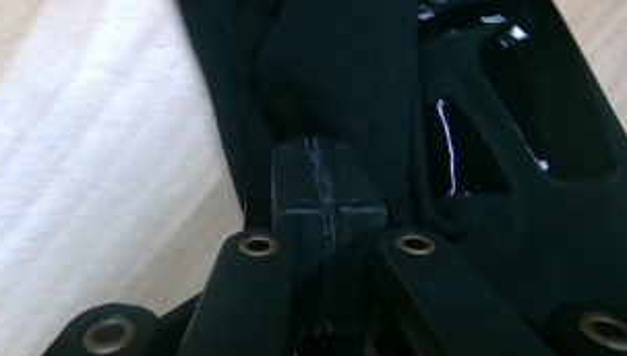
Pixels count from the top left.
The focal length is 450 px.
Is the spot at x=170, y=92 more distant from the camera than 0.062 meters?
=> Yes.
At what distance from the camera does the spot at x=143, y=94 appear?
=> 0.115 meters.
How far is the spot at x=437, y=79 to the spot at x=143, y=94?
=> 0.076 meters.
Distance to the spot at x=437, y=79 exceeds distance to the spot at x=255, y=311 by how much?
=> 0.057 meters.
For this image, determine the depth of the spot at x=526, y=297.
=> 0.105 meters.
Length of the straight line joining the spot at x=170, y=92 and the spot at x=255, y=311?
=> 0.075 meters.
